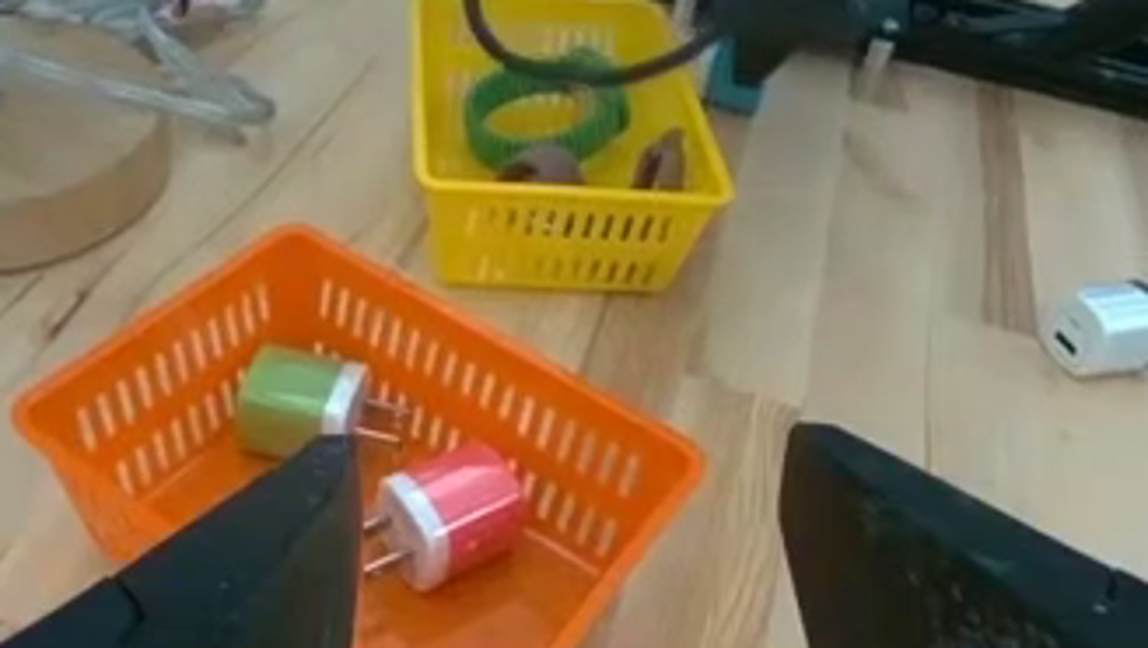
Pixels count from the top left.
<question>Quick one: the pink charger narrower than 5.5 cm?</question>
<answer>Yes.</answer>
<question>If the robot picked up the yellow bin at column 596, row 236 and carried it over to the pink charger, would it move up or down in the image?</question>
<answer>down</answer>
